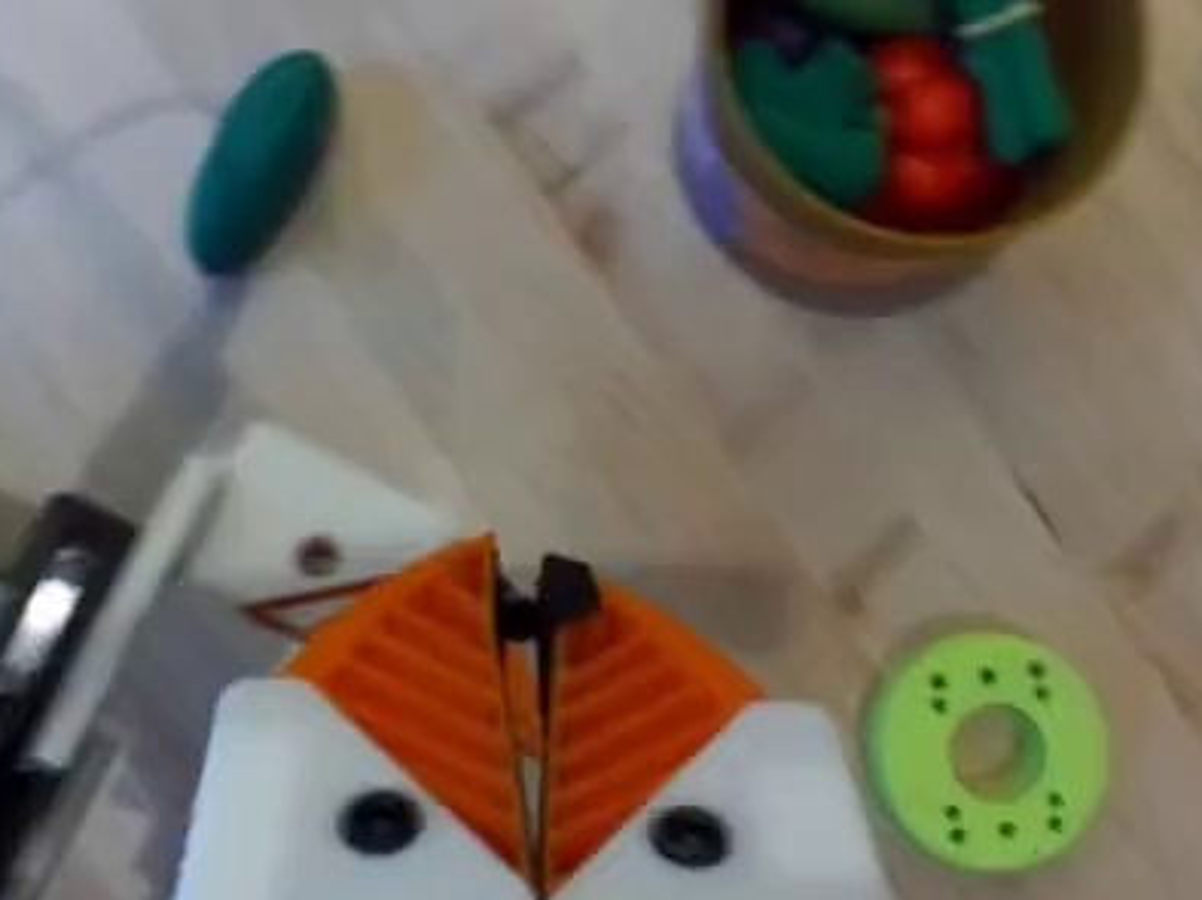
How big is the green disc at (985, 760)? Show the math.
True span ≈ 8.8 cm
Edges: (985, 633), (985, 871)
Span in the image = 871 - 633 = 238 px
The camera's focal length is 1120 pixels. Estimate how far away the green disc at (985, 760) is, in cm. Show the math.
Distance from the camera = focal length × true span / span in the image = 1120 × 8.8 / 238 = 41.4 cm
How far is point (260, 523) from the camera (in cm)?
24.7
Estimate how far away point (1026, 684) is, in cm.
41.7
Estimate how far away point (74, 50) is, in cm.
42.3
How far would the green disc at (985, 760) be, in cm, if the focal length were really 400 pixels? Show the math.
Distance from the camera = focal length × true span / span in the image = 400 × 8.8 / 238 = 14.8 cm
